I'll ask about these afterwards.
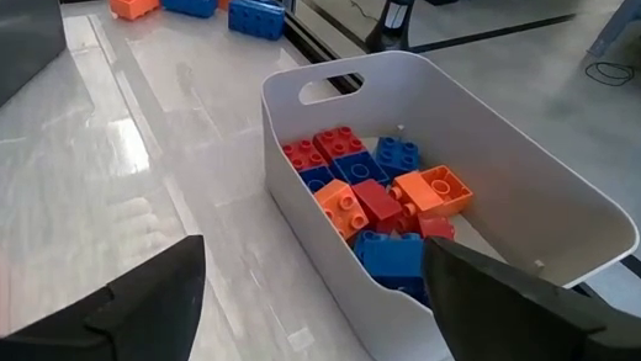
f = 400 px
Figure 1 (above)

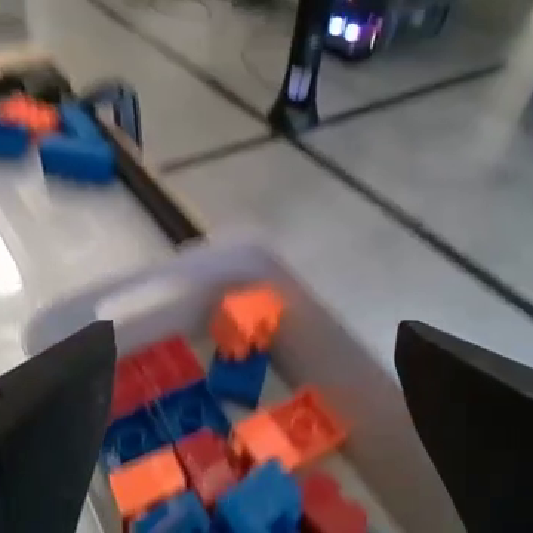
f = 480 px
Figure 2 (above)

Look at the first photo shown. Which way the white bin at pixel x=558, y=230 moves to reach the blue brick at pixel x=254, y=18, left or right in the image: left.
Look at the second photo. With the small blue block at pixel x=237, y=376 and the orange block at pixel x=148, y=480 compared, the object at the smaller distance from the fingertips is the orange block.
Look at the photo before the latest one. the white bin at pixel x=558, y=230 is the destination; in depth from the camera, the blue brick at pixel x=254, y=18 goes closer
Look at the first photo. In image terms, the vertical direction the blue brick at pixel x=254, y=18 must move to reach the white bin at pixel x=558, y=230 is down.
